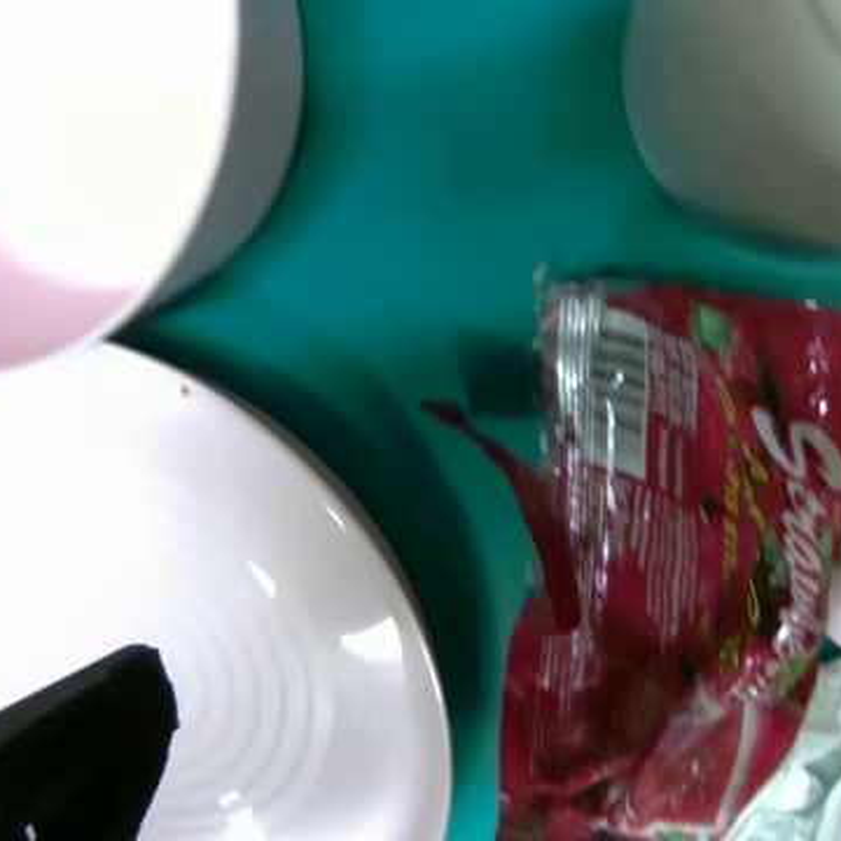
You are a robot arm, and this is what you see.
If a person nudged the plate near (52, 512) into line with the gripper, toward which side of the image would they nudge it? right
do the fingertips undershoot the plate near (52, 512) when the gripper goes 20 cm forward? nope
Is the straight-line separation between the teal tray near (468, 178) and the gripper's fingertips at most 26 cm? yep
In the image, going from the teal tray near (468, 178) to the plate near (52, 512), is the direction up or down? down
